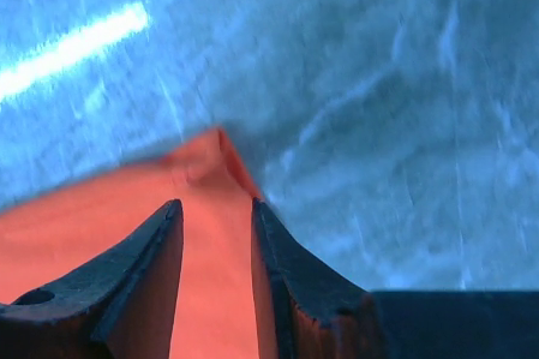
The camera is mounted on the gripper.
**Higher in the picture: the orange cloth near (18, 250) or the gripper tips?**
the gripper tips

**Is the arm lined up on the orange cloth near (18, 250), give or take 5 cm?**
nope

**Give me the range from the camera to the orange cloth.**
about 19.6 cm

